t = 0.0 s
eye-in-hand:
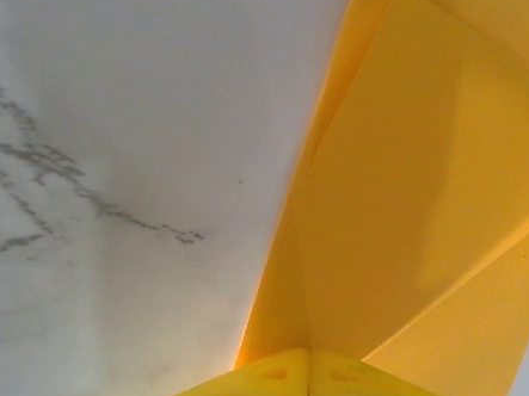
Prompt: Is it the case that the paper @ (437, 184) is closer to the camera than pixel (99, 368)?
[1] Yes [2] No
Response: [2] No

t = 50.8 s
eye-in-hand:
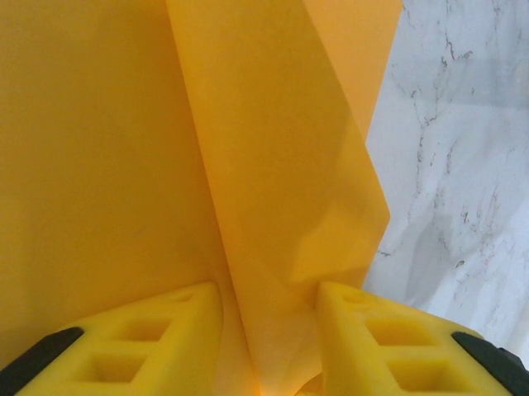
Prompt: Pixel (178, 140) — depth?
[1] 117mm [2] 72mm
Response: [2] 72mm

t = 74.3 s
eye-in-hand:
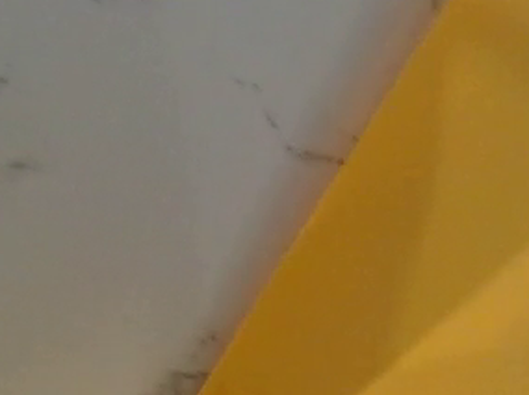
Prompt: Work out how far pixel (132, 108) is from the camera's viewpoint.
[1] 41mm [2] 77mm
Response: [2] 77mm

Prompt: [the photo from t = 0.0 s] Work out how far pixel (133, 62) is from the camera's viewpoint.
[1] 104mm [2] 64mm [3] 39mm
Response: [2] 64mm

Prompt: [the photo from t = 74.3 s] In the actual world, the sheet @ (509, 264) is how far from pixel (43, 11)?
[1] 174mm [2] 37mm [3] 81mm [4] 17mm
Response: [3] 81mm

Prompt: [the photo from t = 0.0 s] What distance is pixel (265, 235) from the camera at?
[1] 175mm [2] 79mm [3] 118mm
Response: [2] 79mm

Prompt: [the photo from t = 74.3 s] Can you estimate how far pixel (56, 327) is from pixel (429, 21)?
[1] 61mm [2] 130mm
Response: [1] 61mm

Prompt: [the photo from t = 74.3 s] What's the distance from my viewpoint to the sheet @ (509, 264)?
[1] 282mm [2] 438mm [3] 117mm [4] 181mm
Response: [3] 117mm

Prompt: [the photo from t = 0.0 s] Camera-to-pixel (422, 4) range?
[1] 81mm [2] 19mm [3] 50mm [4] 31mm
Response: [1] 81mm

